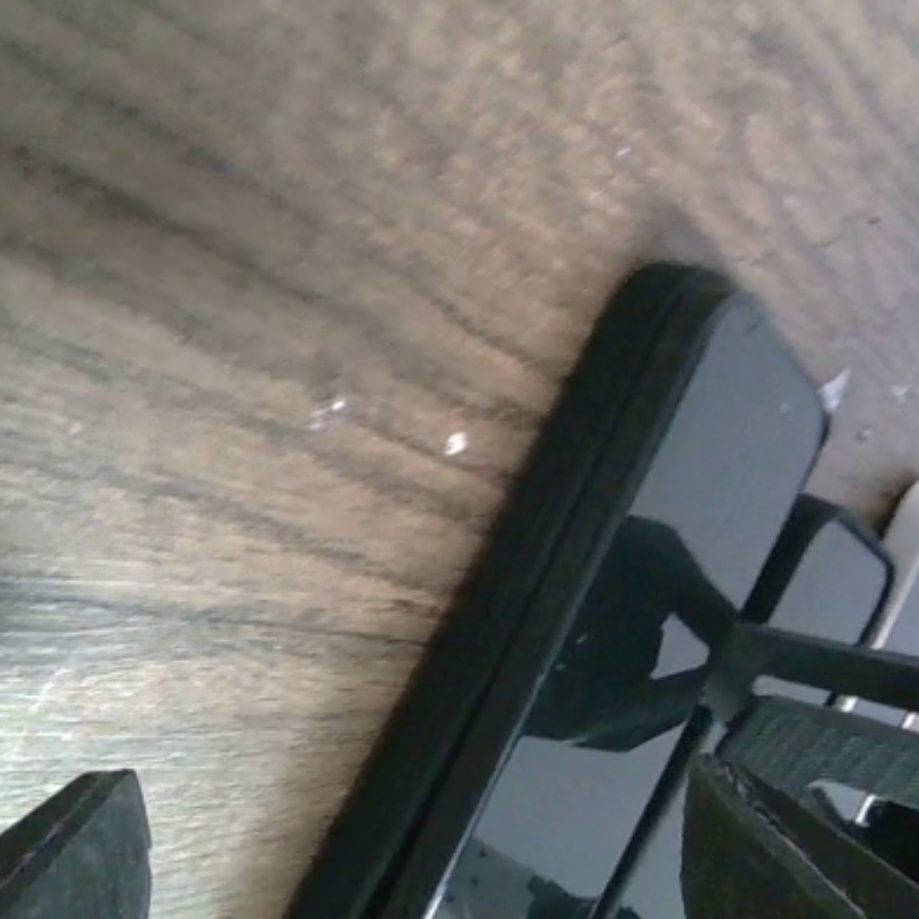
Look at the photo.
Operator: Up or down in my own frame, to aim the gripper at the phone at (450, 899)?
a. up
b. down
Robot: b
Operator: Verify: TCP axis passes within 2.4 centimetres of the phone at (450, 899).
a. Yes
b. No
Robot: b
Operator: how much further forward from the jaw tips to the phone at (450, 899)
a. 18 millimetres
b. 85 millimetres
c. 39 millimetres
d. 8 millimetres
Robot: c
